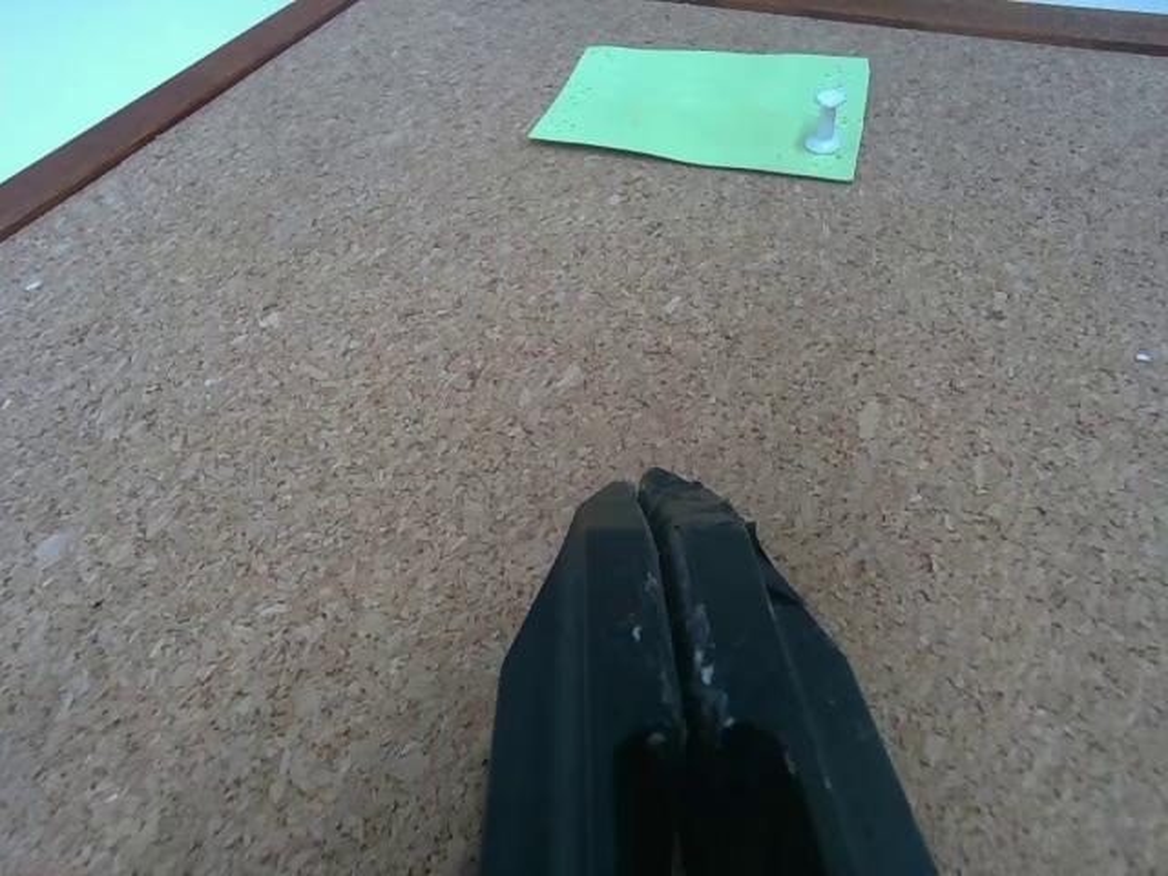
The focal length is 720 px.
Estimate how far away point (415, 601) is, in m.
0.100
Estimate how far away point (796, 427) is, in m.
0.114
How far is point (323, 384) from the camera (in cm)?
12.7
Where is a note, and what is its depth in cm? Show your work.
Location: (703, 112)
Endpoints: (563, 87), (864, 121)
Span in the image = sqrt((864 - 563)^2 + (121 - 87)^2) = 303 px
Physical span: about 7.6 cm
Distance from the camera = focal length * physical span / span in the image = 720 * 7.6 / 303 = 18.1 cm
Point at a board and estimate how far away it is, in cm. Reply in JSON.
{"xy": [364, 364], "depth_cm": 12.9}
